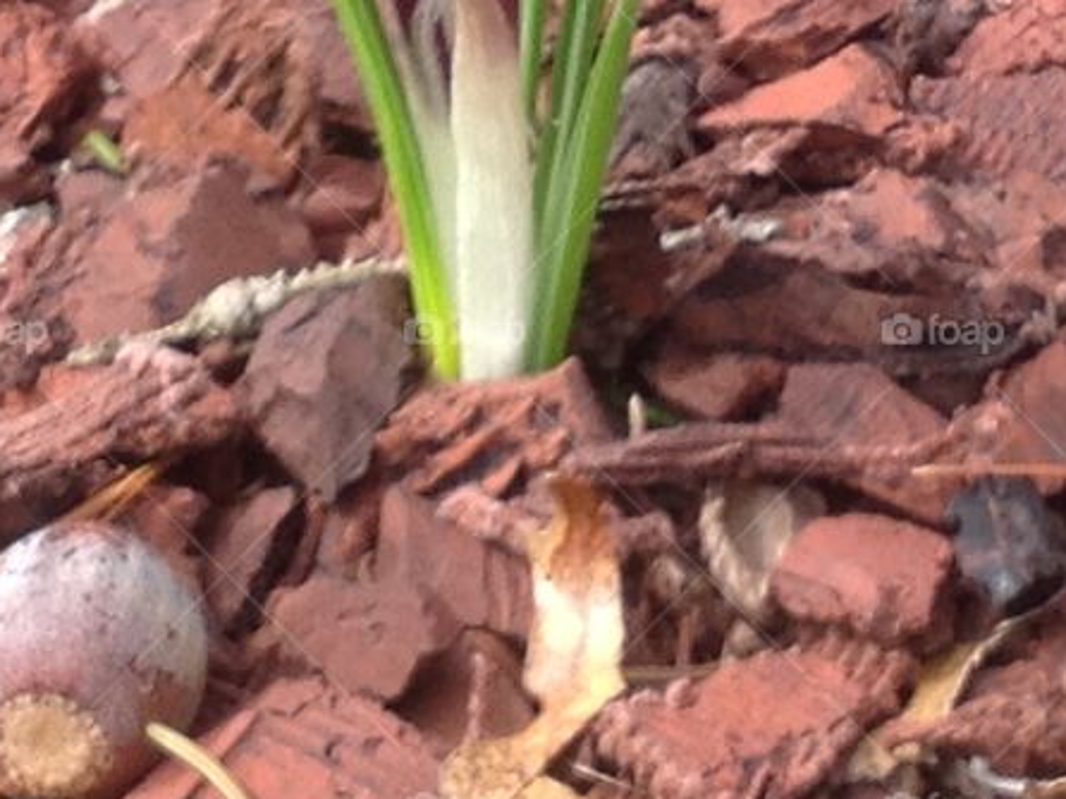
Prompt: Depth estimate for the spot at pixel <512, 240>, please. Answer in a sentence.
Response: Along the camera's viewing axis, the spot at pixel <512, 240> is 303 millimeters out.

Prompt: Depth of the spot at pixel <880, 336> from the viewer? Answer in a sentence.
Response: The spot at pixel <880, 336> sits 317 millimeters from the camera.

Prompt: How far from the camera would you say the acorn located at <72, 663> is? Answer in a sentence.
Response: The acorn located at <72, 663> has a depth from the camera of 282 millimeters.

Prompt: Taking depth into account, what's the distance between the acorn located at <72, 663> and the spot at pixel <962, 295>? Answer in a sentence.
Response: Going straight from the acorn located at <72, 663> to the spot at pixel <962, 295> covers 81 millimeters.

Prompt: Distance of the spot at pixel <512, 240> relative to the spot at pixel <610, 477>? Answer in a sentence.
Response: The vector from the spot at pixel <610, 477> to the spot at pixel <512, 240> has a length of 20 millimeters.

